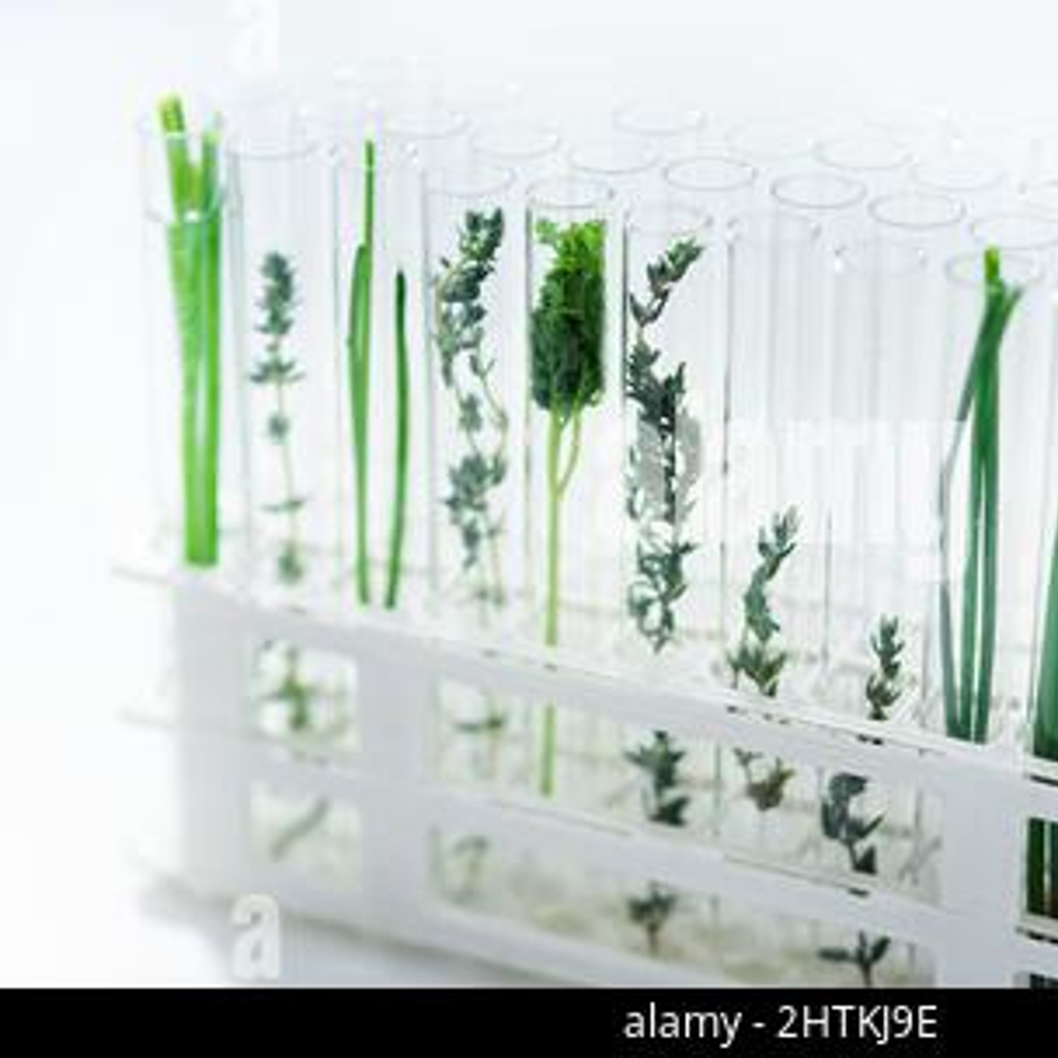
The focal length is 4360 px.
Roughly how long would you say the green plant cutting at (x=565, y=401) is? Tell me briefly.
4.6 inches.
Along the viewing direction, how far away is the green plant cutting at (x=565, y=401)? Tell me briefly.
Depth: 36.1 inches.
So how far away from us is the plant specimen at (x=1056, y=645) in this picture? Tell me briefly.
Close to 34.8 inches.
